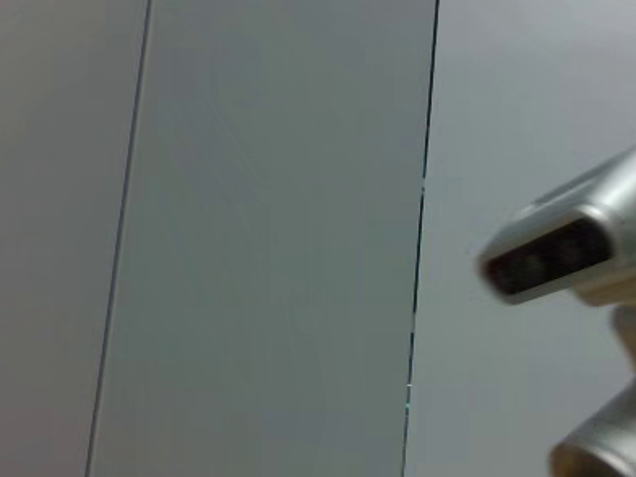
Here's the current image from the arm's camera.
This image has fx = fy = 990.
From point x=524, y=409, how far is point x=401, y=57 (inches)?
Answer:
13.1 inches
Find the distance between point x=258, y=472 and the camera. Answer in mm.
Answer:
676 millimeters
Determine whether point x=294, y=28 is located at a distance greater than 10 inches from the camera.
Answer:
yes
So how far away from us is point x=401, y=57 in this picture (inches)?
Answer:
36.1 inches
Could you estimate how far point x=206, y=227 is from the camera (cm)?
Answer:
64.5 centimeters
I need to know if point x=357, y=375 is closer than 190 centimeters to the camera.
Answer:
yes
